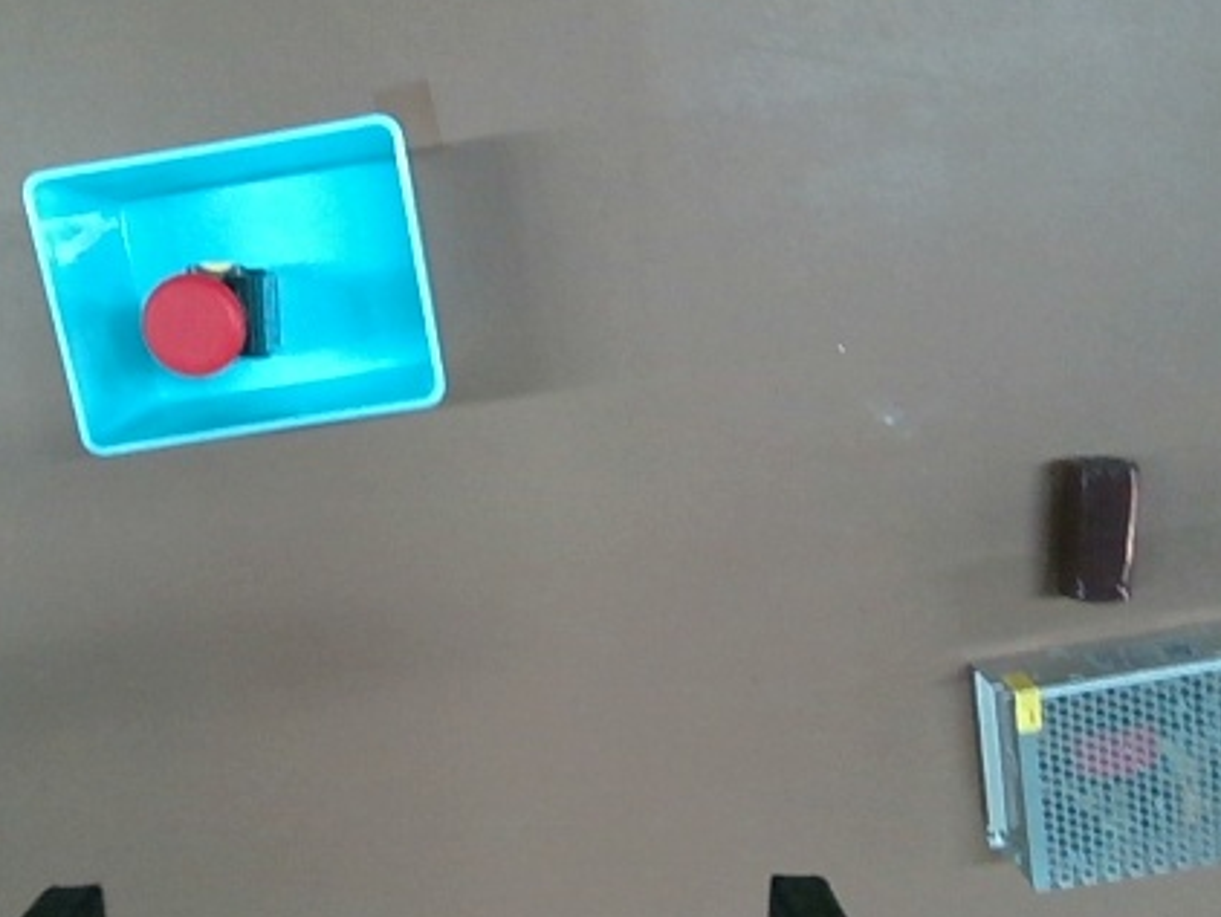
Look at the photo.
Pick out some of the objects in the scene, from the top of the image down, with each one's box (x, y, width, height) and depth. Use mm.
blue plastic tray: [23, 116, 423, 338], 478 mm
red push button: [142, 272, 107, 104], 414 mm

